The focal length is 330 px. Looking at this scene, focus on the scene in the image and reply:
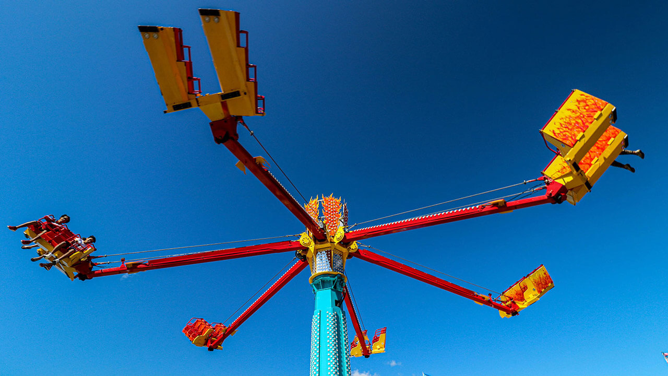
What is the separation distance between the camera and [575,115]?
8430 millimetres

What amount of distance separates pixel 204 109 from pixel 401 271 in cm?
955

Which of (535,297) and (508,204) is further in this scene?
(535,297)

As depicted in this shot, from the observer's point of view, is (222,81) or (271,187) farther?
(271,187)

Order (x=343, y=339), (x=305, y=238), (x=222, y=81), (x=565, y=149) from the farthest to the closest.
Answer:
(x=305, y=238) > (x=343, y=339) > (x=565, y=149) > (x=222, y=81)

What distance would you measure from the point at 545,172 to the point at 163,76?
404 inches

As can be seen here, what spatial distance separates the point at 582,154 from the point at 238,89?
858cm

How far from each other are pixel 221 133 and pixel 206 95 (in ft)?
2.95

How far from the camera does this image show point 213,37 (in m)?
5.99

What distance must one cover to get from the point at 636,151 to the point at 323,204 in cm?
966

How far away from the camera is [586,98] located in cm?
843

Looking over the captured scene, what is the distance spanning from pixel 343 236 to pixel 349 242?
45cm

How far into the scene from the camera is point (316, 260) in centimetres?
1172

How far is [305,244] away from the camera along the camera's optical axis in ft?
39.6

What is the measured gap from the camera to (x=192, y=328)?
45.1 ft

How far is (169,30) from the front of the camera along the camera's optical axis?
5.97 meters

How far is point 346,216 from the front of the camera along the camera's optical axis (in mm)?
13359

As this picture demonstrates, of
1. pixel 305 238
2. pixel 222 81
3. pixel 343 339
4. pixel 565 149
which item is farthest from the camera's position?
pixel 305 238

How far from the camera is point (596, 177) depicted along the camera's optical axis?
29.0 feet

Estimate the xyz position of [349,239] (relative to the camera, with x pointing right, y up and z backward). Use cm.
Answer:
(59, -192, -1212)

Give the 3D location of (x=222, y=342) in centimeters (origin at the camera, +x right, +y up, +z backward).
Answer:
(-483, -665, -1416)

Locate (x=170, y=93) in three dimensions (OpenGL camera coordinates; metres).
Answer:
(-3.21, 1.85, -6.44)

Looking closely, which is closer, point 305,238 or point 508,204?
point 508,204
